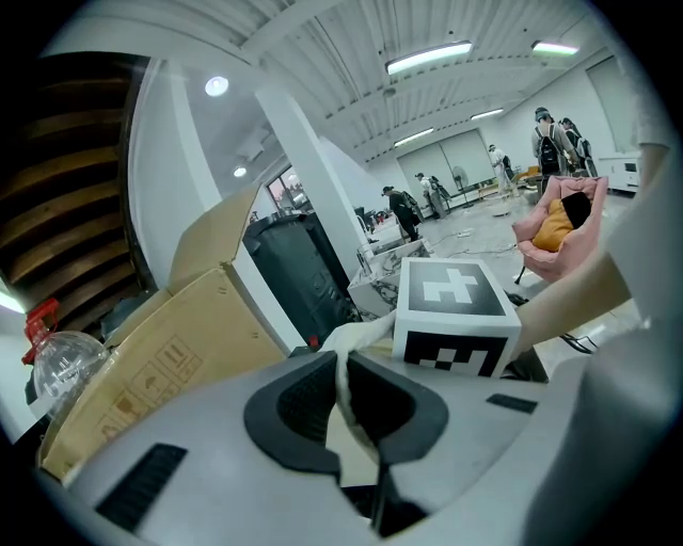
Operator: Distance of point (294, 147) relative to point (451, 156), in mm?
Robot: About 6059 millimeters apart.
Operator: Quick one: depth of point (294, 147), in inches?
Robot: Roughly 42.0 inches.
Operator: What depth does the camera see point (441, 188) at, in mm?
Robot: Somewhere near 4384 millimeters.
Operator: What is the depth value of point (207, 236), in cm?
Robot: It's roughly 38.7 centimeters from the lens.
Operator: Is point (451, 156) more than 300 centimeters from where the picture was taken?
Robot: Yes.
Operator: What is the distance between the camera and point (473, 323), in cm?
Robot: Somewhere near 6.0 centimeters.
